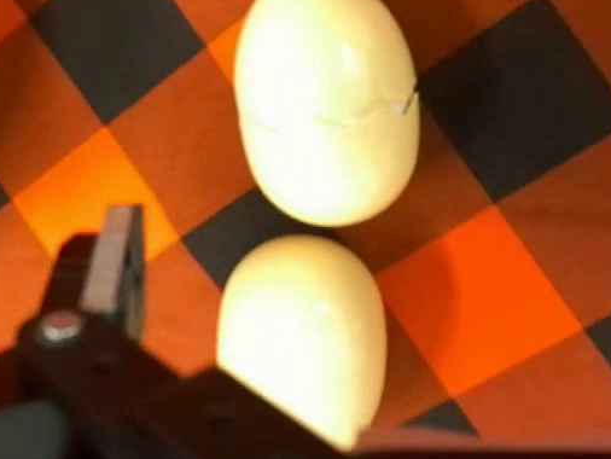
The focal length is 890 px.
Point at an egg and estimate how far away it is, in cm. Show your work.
Pixel: (320, 64)
Endpoints: (237, 108), (414, 83)
Apparent size = sqrt((414 - 237)^2 + (108 - 83)^2) = 179 px
Real size ≈ 4.1 cm
Distance from the camera = focal length * real size / apparent size = 890 * 4.1 / 179 = 20.4 cm
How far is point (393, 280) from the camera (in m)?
0.251
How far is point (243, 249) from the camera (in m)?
0.261
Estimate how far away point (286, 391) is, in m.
0.223
